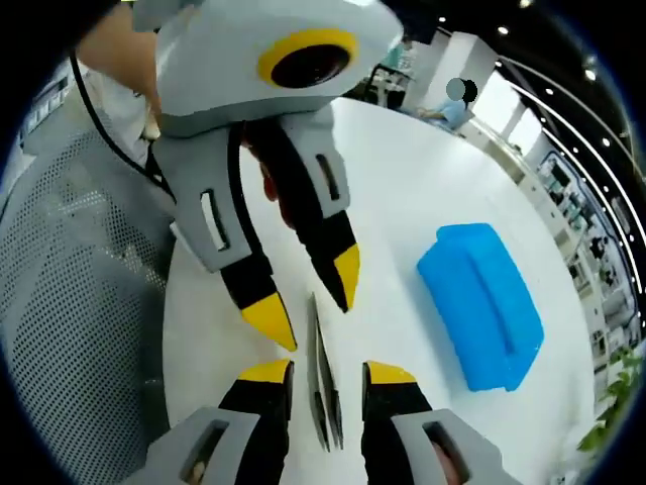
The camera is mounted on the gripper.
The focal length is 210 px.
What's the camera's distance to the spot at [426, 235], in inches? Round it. approximately 10 inches
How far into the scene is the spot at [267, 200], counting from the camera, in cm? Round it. approximately 22 centimeters
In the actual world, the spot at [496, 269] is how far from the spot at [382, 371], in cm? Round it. approximately 22 centimeters
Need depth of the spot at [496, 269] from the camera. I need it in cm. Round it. approximately 20 centimeters
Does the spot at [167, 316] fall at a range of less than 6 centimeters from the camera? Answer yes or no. no
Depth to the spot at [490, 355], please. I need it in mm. approximately 127 millimeters
